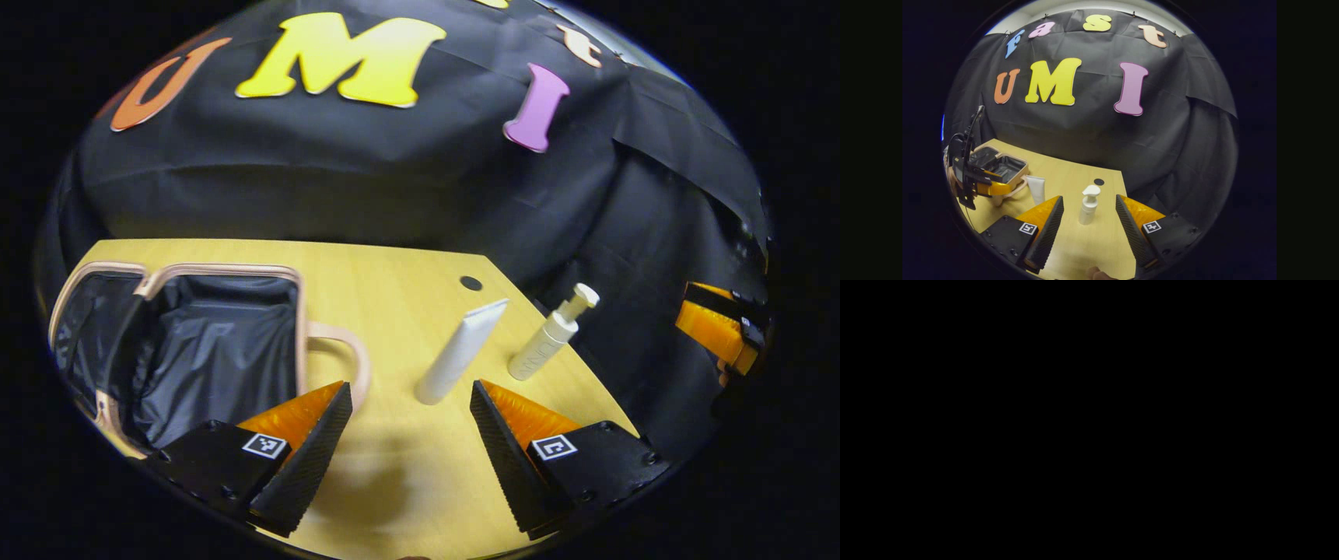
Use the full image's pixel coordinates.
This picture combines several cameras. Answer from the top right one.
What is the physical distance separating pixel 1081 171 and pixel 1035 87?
650mm

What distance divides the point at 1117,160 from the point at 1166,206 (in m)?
0.590

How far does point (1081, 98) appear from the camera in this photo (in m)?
0.632

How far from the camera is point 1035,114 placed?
0.702 m

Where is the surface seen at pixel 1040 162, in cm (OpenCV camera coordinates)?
(-28.9, 7.6, 73.8)

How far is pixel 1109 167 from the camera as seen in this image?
0.800 meters

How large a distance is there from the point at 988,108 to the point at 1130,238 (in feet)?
3.949

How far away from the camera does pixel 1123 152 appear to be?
0.748 m

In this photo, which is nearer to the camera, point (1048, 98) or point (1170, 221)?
point (1170, 221)

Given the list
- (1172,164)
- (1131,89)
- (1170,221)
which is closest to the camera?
(1170,221)

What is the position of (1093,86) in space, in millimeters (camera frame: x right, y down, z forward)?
(25, -395, 594)

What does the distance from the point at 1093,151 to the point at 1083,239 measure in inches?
21.72

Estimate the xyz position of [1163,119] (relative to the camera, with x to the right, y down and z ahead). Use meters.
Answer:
(0.448, -0.218, 0.648)

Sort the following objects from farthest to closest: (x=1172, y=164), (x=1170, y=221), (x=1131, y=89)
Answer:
1. (x=1172, y=164)
2. (x=1131, y=89)
3. (x=1170, y=221)

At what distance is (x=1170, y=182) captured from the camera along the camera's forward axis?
78.3cm

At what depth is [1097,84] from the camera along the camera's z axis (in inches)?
23.08

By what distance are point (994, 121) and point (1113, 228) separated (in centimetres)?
111.4

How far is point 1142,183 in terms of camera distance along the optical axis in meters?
0.837

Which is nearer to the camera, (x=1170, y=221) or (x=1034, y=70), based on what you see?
(x=1170, y=221)

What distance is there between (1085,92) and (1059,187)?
0.566 metres

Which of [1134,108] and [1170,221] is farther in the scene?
[1134,108]

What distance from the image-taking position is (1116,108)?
62.9cm

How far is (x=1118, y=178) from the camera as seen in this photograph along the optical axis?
726mm
